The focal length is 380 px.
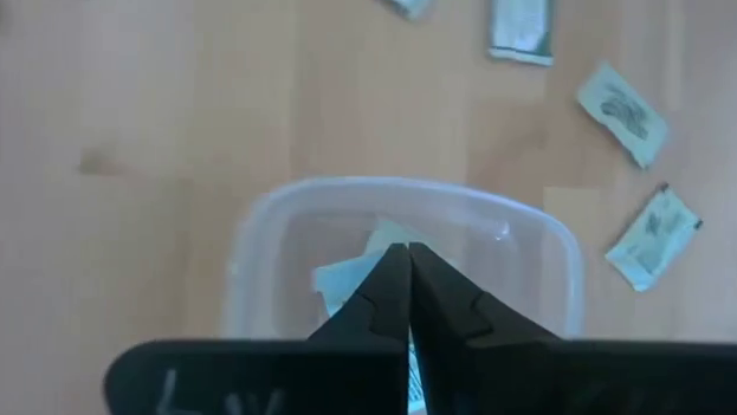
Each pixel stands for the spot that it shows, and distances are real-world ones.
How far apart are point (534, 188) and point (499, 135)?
0.036 metres

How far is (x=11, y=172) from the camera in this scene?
163 mm

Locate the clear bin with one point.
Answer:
(271,235)

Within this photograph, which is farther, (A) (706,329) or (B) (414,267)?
(A) (706,329)

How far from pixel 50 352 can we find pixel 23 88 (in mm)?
117

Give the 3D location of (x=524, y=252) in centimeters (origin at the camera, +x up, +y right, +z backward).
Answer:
(-2.5, 8.7, -21.3)

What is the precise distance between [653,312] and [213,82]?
0.279 m

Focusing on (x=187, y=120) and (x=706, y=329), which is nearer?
(x=187, y=120)

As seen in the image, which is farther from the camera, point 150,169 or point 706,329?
point 706,329

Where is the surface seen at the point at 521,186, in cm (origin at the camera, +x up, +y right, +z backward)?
(1.2, 8.5, -21.4)

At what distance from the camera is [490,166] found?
0.692 ft

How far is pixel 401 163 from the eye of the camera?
201 millimetres

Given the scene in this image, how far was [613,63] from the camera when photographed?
0.748 feet

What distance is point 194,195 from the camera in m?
0.179

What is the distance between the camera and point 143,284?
17.3 cm

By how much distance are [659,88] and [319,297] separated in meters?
0.238

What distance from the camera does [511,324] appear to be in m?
0.062

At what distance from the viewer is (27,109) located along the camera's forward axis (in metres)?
0.165
